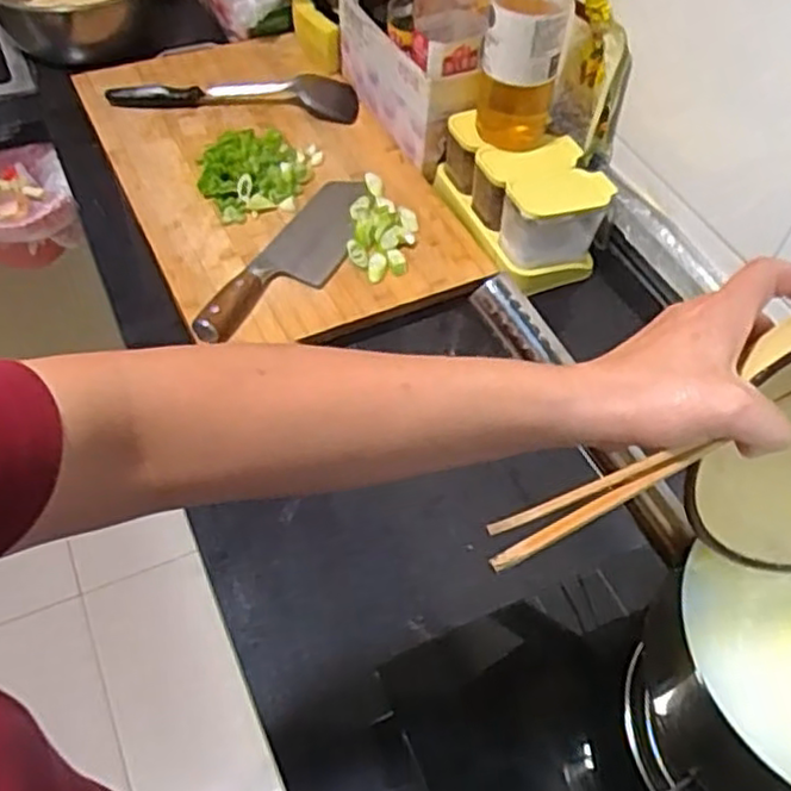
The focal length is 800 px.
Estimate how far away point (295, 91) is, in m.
1.05
